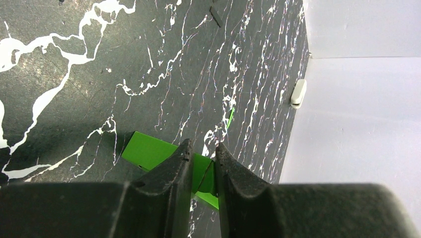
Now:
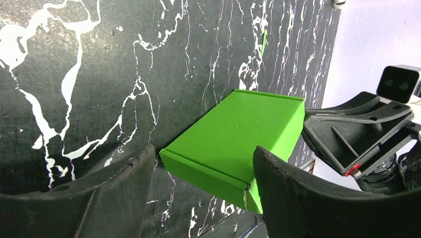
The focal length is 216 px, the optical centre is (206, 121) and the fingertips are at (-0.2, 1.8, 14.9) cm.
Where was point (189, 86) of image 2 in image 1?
[156, 137]
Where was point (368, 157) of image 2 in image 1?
out of view
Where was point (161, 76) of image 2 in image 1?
[133, 120]
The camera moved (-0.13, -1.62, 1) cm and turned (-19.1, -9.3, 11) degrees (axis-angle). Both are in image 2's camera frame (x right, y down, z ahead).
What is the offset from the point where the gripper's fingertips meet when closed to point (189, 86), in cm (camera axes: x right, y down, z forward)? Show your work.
Same point in image 1: (156, 137)
Lens distortion: small
With the camera's turn undone = (156, 137) rotated by (19.1, 9.3, -11) degrees = (188, 71)
Parallax in y = 71 - 86 = -15 px
Pixels from centre = 71 - 121 = -50 px
Depth = (focal length × move down - pixels from centre × move ahead) / parallax = (216 × (-1.62) - (-50) × 1) / (-15) = (-349.92 - (-50)) / (-15) = -299.92 / (-15) = 20.0 cm
Right of the camera = (x - centre x) × depth / focal length = (189 - 206) × 20.0 / 216 = -1.6 cm
Down from the camera = (y - centre y) × depth / focal length = (86 - 121) × 20.0 / 216 = -3.2 cm
From the fingertips = (right, down, depth) - fingertips = (-1.6, -3.2, 20.0) - (-0.2, 1.8, 14.9) = (-1.4, -5.0, 5.1) cm
Between the fingers? no
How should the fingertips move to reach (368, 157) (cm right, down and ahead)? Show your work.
Same point in image 1: out of view, so can't triangulate
Estimated depth ≈ 23.9 cm
Right of the camera ≈ 18.2 cm
Down from the camera ≈ 4.1 cm
From the fingertips = (right, down, depth) - fingertips = (18.2, 4.1, 23.9) - (-0.2, 1.8, 14.9) = (18.4, 2.3, 9.0) cm
Between the fingers? no
